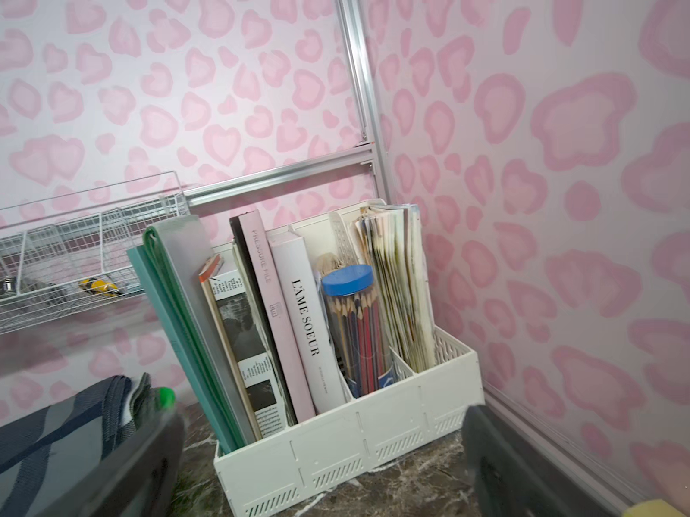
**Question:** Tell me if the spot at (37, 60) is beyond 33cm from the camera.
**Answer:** Yes

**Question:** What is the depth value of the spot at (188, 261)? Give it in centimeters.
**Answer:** 32.2

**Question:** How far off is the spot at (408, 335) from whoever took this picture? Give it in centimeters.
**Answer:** 43.5

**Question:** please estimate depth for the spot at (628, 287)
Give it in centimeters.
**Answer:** 29.8

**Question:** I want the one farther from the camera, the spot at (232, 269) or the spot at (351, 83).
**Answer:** spot at (351, 83)

